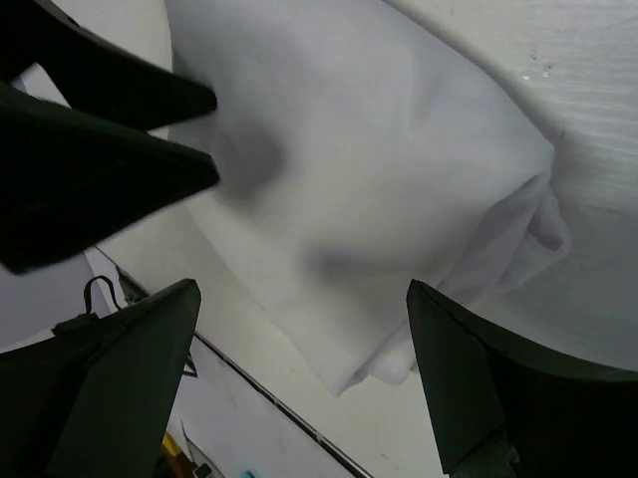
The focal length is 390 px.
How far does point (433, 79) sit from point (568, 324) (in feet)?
0.379

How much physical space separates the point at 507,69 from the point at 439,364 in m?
0.106

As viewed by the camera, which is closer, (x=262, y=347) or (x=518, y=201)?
(x=518, y=201)

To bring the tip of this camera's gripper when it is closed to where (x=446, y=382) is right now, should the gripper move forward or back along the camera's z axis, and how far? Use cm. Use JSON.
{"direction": "back", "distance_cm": 4.2}

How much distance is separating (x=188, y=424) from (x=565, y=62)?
940 millimetres

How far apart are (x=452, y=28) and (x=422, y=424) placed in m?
0.234

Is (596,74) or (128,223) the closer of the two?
(596,74)

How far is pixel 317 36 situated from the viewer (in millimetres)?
184

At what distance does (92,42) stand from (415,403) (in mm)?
288

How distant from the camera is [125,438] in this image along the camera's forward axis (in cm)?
9.4

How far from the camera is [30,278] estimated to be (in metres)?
0.762

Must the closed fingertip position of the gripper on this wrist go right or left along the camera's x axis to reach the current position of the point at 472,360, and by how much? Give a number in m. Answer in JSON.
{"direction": "right", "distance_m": 0.041}

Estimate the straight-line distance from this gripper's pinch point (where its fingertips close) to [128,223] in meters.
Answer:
0.083

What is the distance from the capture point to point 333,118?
19.7cm

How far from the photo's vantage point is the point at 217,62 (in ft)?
0.786

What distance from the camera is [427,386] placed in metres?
0.126

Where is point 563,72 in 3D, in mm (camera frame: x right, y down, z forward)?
(81, -57, 127)

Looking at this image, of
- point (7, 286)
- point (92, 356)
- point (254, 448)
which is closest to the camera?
point (92, 356)

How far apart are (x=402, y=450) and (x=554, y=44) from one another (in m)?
0.275

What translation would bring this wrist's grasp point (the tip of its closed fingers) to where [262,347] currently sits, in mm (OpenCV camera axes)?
(-50, 86, 241)

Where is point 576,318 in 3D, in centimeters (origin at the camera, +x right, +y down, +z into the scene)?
(10.5, 3.0, 15.8)

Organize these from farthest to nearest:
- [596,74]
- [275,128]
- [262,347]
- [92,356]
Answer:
1. [262,347]
2. [275,128]
3. [596,74]
4. [92,356]

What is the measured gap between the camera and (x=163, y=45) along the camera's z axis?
286 millimetres

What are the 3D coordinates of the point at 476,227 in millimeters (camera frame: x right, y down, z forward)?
(67, -7, 165)

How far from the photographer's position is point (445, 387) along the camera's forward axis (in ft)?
0.354

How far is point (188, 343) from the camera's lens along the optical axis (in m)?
0.141

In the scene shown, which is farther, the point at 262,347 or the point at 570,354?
the point at 262,347
